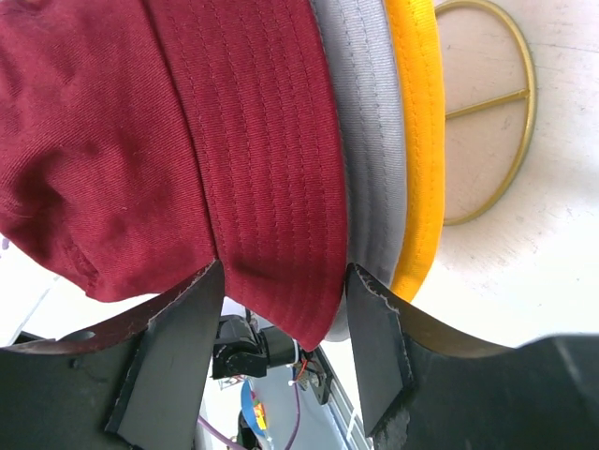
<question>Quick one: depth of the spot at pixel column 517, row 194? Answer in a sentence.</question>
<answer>The distance between the camera and the spot at pixel column 517, row 194 comes out to 20.3 centimeters.</answer>
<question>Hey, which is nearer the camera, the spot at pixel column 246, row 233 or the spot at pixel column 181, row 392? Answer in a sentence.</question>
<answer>Looking at the spot at pixel column 246, row 233 and the spot at pixel column 181, row 392, what sits nearer the lens is the spot at pixel column 181, row 392.</answer>
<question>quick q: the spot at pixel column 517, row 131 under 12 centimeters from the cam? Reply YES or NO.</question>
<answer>NO</answer>
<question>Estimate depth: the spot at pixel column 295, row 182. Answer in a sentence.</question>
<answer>The estimated depth of the spot at pixel column 295, row 182 from the camera is 12.8 centimeters.</answer>
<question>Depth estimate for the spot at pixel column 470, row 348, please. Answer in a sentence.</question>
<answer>Along the camera's viewing axis, the spot at pixel column 470, row 348 is 6.7 centimeters out.</answer>
